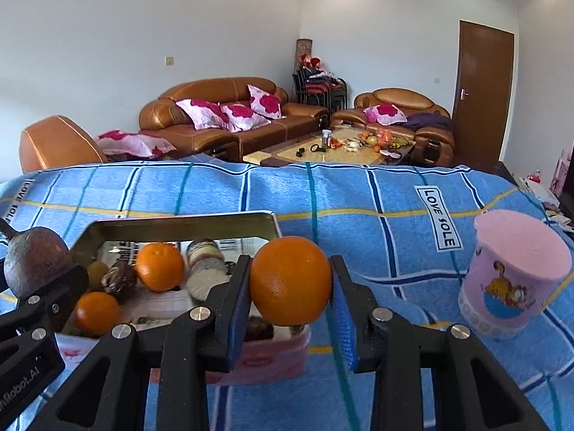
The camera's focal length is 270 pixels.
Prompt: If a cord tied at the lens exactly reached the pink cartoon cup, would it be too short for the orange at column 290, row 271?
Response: No

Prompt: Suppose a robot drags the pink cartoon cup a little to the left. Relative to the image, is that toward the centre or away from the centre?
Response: Toward the centre

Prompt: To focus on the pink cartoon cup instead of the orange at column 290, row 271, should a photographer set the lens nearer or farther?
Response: Farther

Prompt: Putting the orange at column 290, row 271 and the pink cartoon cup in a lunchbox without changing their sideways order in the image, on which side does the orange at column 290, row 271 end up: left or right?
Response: Left

